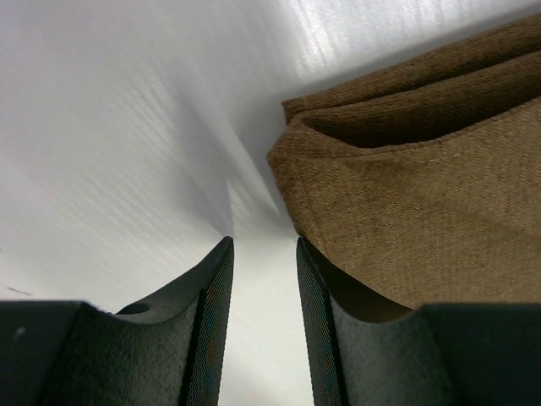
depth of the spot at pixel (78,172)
12.8 cm
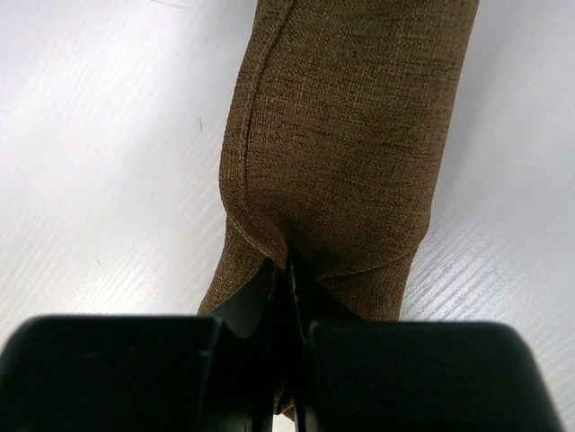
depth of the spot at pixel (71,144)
17.3 cm
